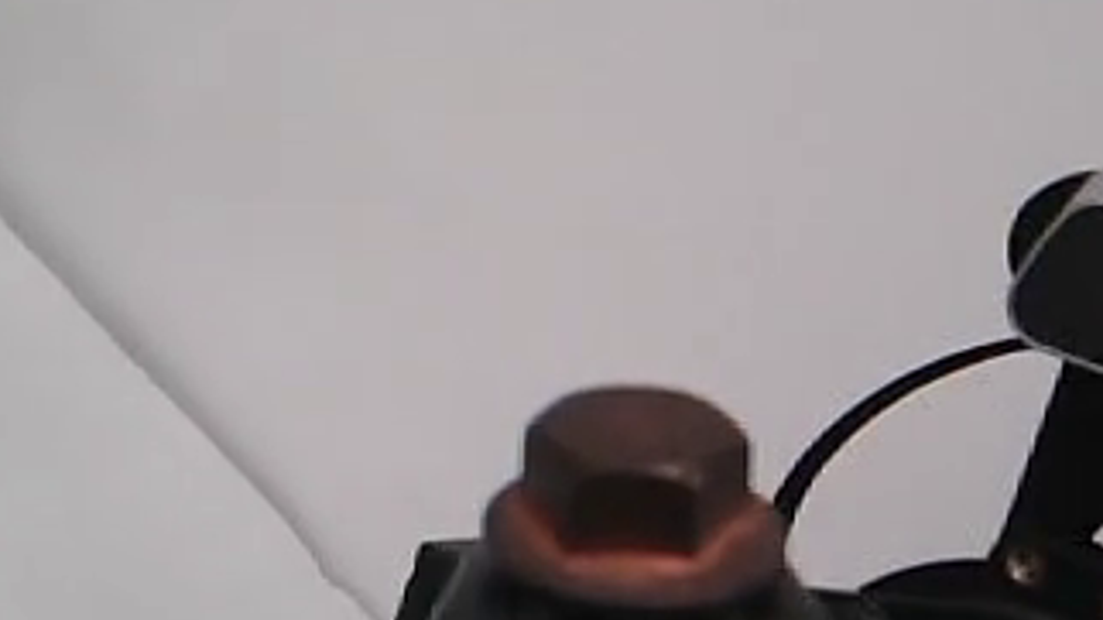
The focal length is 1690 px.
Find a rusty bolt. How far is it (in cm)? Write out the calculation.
Location: (628, 508)
Edge pixels: (498, 496), (755, 496)
Apparent size = 755 - 498 = 257 px
True size ≈ 1.7 cm
Distance = focal length · true size / apparent size = 1690 · 1.7 / 257 = 11.2 cm
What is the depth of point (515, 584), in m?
0.108
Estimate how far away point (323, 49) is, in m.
0.779
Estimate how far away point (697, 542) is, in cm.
10.8
